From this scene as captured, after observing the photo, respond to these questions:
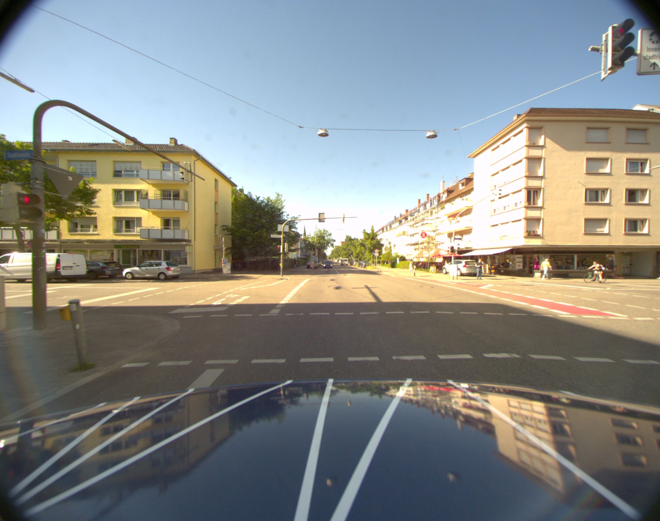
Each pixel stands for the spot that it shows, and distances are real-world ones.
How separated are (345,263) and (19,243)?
54.0 metres

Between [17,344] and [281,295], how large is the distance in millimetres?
7020

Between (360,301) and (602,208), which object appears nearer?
(360,301)

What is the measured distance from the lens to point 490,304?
29.2 feet

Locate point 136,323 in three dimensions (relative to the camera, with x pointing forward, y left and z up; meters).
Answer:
(6.48, 5.45, -1.69)

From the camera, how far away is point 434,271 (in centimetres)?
2775

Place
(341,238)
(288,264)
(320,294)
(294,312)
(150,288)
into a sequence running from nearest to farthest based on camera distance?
(294,312) < (320,294) < (150,288) < (288,264) < (341,238)

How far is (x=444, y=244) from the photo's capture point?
121 feet

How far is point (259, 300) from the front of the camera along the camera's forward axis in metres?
9.30

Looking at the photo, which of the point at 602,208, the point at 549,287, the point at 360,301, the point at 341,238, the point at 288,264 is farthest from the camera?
the point at 341,238

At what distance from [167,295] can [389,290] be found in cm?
1069

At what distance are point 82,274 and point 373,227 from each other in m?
35.2

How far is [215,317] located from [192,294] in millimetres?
5552

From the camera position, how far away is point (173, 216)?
2291 cm

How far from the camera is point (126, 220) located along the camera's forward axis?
23.1 meters

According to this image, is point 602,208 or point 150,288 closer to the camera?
point 150,288

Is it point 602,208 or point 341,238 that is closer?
point 602,208

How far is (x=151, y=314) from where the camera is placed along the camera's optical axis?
7358mm

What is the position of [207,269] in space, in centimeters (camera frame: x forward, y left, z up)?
(2580, 1379, -72)

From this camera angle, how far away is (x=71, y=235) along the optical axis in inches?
898

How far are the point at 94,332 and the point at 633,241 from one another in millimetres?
37211

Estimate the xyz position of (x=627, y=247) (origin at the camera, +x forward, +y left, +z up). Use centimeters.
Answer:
(2015, -2572, 139)

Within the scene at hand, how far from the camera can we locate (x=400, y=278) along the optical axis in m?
21.0
